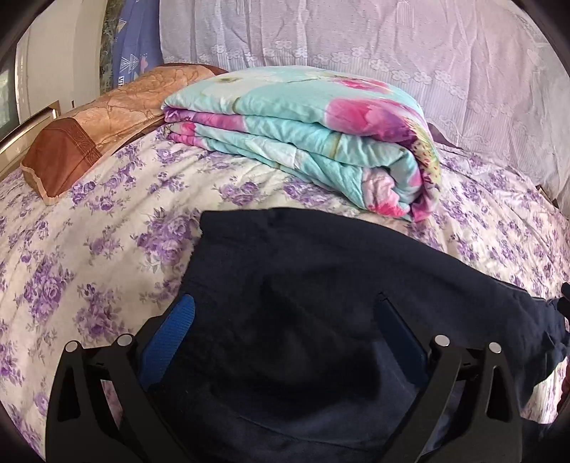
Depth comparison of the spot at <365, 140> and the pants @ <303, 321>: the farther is the spot at <365, 140>.
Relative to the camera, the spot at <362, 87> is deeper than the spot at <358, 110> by eleven centimetres.
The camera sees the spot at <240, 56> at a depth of fifty-one centimetres.
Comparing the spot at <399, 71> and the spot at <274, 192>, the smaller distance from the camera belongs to the spot at <274, 192>.
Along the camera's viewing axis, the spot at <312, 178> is twenty-six centimetres out.
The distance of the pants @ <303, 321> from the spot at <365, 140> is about twenty centimetres.
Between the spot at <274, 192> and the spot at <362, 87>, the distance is twenty-eight centimetres.
